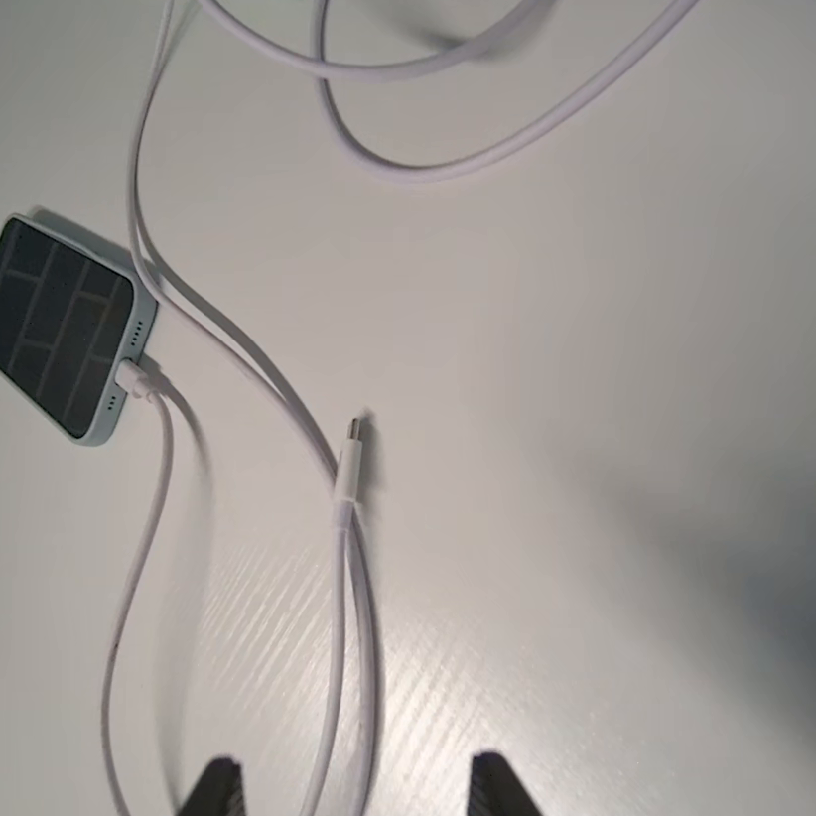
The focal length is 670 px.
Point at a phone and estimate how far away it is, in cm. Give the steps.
Position in the image: (62, 318)
Edge pixels: (32, 402), (91, 237)
Apparent span = √((91 - 32)² + (402 - 237)²) = 175 px
True span ≈ 7.6 cm
Depth = focal length × true span / apparent span = 670 × 7.6 / 175 = 29.1 cm
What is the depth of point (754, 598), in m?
0.14
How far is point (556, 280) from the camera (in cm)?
17.6
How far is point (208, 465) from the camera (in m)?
0.24
